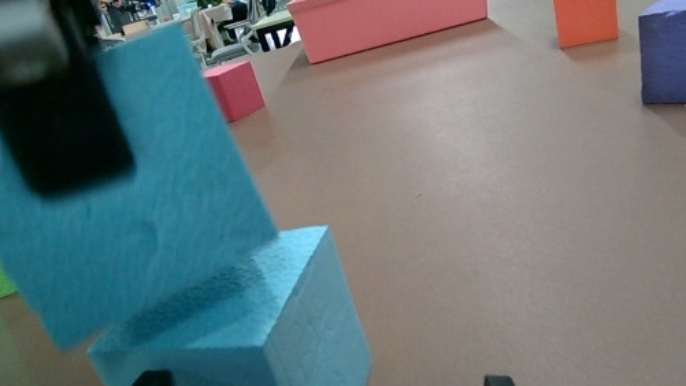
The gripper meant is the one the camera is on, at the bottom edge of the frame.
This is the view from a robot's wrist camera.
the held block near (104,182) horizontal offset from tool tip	Left: 52 millimeters.
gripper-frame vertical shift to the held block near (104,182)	Up: 66 millimeters.
